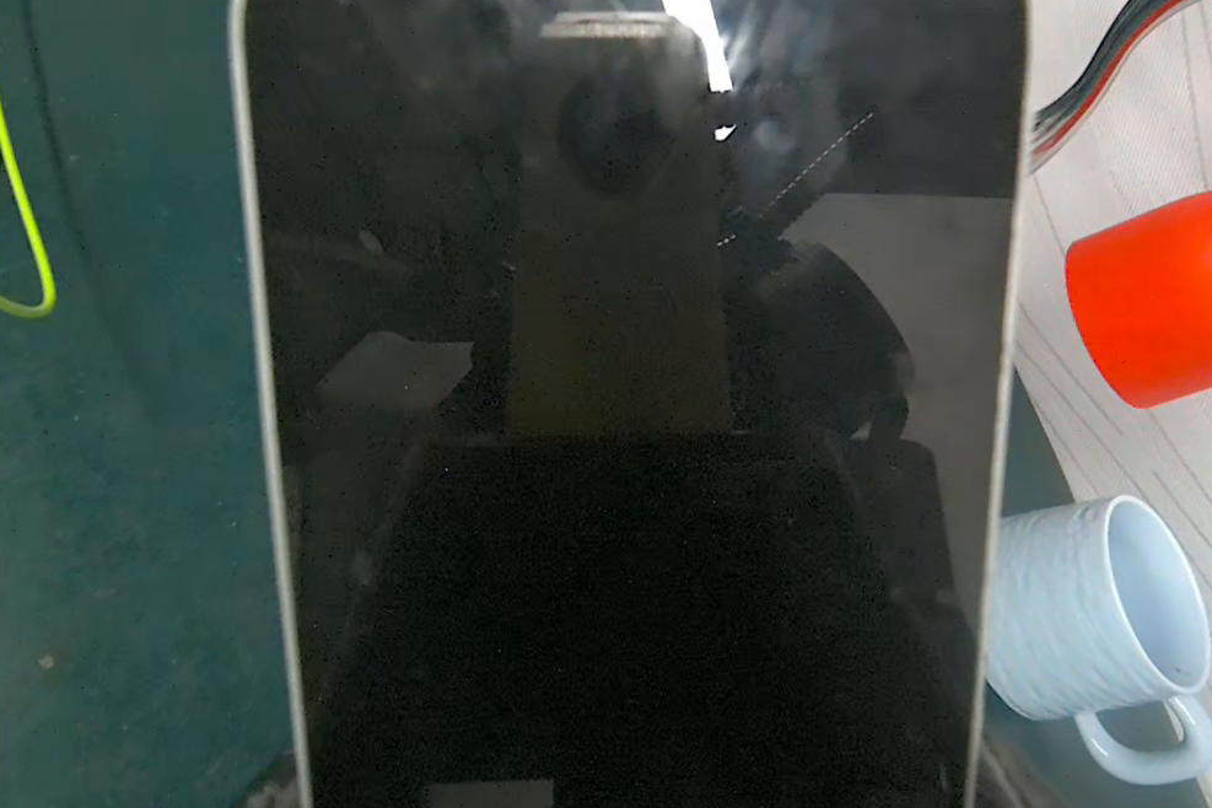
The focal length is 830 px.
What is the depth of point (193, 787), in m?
0.243
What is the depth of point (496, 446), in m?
0.091
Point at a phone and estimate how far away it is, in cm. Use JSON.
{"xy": [588, 485], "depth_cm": 9.3}
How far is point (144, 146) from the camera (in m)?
0.307
